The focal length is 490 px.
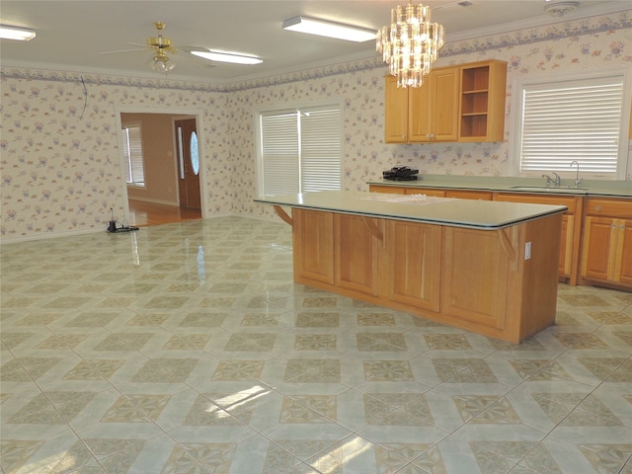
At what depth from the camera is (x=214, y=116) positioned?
919cm

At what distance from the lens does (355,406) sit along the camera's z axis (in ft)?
8.39

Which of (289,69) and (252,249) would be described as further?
(289,69)

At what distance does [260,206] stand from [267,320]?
534cm

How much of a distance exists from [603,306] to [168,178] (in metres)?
9.49

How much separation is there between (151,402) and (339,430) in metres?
1.04

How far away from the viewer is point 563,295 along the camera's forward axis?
4375 mm

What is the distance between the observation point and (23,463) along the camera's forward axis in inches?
83.8

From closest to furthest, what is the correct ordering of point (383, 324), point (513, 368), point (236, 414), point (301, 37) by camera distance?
1. point (236, 414)
2. point (513, 368)
3. point (383, 324)
4. point (301, 37)

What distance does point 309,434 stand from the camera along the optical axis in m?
2.32

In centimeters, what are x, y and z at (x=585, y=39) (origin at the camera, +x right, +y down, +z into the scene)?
(267, -197, 486)

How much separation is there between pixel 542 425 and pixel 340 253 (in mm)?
2386

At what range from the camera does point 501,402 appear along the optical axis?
257 centimetres

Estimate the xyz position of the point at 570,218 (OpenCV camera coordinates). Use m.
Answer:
(2.39, -0.17, 4.59)

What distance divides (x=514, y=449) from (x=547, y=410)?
444 mm

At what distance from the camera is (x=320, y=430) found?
2.35 m

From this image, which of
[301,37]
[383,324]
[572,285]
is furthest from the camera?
[301,37]

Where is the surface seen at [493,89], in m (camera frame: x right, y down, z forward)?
(1.93, -1.61, 5.33)

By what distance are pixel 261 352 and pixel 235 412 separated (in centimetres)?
76

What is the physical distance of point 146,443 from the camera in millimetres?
2260

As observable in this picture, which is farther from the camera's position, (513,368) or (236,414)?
(513,368)

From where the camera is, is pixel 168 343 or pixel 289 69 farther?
pixel 289 69

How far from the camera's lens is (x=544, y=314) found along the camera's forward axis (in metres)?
3.54
